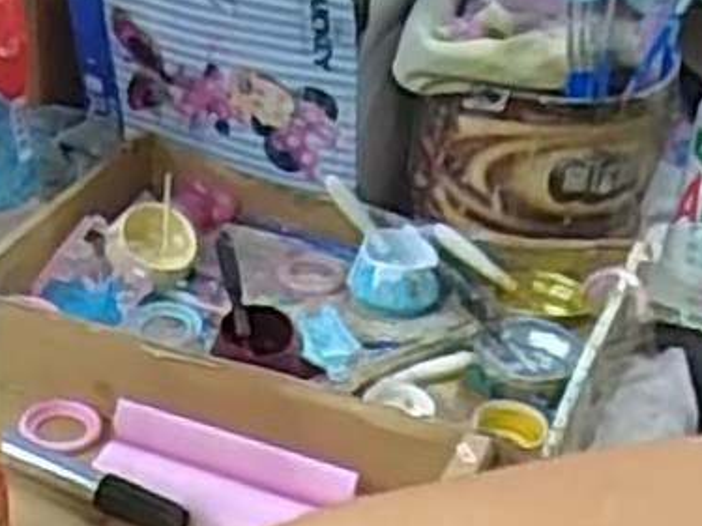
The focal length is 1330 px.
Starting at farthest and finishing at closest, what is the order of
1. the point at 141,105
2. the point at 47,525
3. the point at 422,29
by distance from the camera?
the point at 141,105 → the point at 422,29 → the point at 47,525

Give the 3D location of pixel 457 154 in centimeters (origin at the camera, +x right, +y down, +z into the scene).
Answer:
(5.4, -5.6, 70.7)

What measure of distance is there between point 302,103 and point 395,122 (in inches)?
2.22

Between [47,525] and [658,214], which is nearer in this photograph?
[47,525]

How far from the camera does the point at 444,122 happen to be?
0.70 metres

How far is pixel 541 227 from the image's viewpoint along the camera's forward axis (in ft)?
2.32

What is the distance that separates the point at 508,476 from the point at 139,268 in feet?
1.10

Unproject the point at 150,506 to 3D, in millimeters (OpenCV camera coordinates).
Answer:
(-83, 101, 544)

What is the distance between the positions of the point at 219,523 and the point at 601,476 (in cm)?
24.9

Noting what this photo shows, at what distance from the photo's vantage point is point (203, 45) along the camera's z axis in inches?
27.64

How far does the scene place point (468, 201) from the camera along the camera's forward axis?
716mm

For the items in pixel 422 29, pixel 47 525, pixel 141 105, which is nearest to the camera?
pixel 47 525

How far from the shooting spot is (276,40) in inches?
26.95

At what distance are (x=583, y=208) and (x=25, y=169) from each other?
289 millimetres

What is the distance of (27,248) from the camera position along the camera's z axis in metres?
0.67

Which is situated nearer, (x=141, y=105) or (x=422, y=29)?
(x=422, y=29)

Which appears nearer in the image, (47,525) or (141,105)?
(47,525)

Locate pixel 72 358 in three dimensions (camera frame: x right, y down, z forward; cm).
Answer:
(-12.5, 4.3, 58.9)

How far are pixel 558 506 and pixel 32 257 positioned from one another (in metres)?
0.40

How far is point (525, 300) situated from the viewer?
27.72 inches

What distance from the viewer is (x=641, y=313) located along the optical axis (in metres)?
0.64

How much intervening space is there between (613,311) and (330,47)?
0.19 meters

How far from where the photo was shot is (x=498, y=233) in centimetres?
71.2
